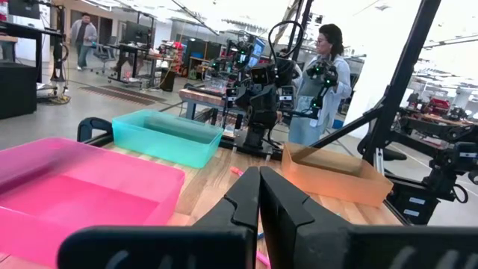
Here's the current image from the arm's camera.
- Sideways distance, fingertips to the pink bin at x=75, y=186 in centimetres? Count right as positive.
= -29.5
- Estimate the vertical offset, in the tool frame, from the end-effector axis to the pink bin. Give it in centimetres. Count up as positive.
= -16.5
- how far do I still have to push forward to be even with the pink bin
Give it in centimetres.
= 26.1
